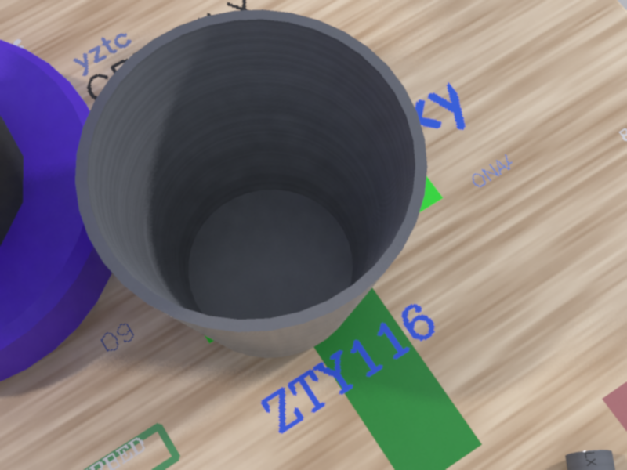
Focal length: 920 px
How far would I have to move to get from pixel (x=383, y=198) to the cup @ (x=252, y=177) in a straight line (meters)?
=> around 0.064 meters
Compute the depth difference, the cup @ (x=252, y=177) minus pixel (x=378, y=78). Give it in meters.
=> around 0.073 meters
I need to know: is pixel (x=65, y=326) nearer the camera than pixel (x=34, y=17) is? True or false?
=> true
